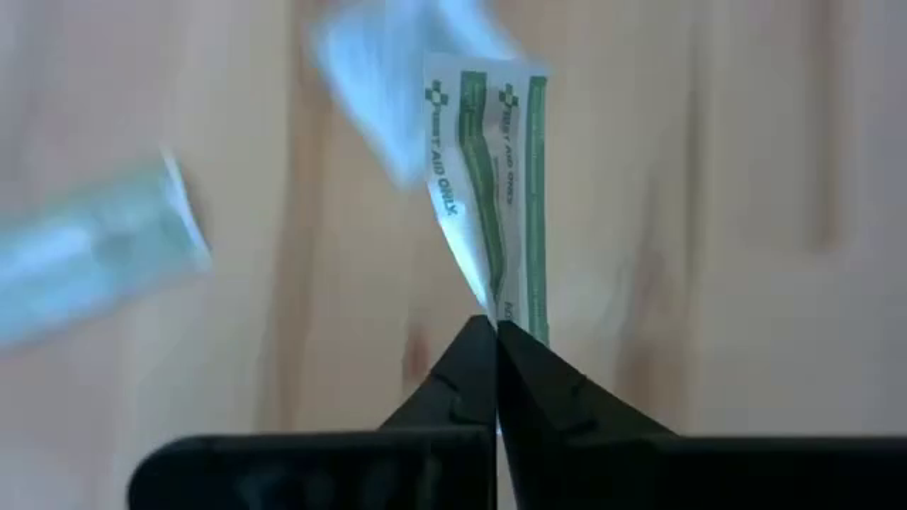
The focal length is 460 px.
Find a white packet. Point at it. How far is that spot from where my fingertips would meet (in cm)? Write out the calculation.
Where the fingertips would meet: at (500, 339), depth ≈ 11.0 cm
White packet: at (483, 92), depth ≈ 10.0 cm
Ahead = object depth − fingertip depth = 10.0 − 11.0 = -1.0 cm
Right of the fingertips ≈ -0.4 cm
Down from the fingertips ≈ -5.5 cm
Total distance = √(ahead² + right² + down²) = √((-1.0)² + (-0.4)² + (-5.5)²) = 5.6 cm
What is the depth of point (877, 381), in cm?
13.2
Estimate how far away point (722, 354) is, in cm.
13.5
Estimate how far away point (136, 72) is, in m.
0.151
